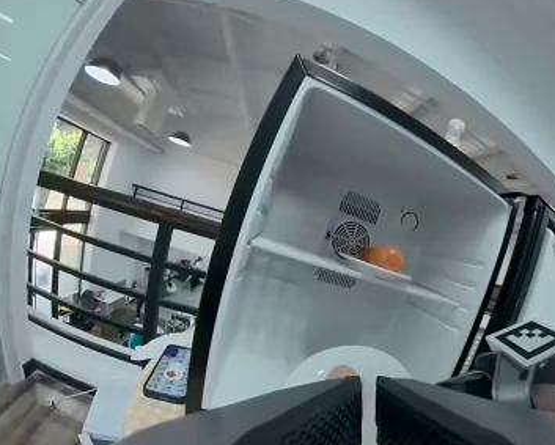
Quick one: depth of the surface at x=247, y=52?
[A] 88 centimeters
[B] 353 centimeters
[C] 177 centimeters
=> [B] 353 centimeters
From this vantage point, how far off is the surface at x=158, y=389?
[A] 17 centimeters
[B] 34 centimeters
=> [B] 34 centimeters
Distance from the surface at x=220, y=244 to the surface at x=285, y=304?
[A] 8 centimeters
[B] 15 centimeters
[C] 27 centimeters
[D] 4 centimeters
=> [C] 27 centimeters
distance camera the surface at x=220, y=244
[A] 110 centimeters
[B] 26 centimeters
[C] 12 centimeters
[D] 53 centimeters
=> [B] 26 centimeters
Which is closest to the camera between the surface at x=178, y=85 and the surface at x=285, y=304?
[A] the surface at x=178, y=85
[B] the surface at x=285, y=304
=> [B] the surface at x=285, y=304
Give me the direct distance from the surface at x=178, y=85 to the surface at x=538, y=299.
[A] 955 centimeters
[B] 581 centimeters
=> [B] 581 centimeters
What's the distance to the surface at x=492, y=342 from the camera position?
[A] 14 centimeters
[B] 8 centimeters
[C] 4 centimeters
=> [A] 14 centimeters
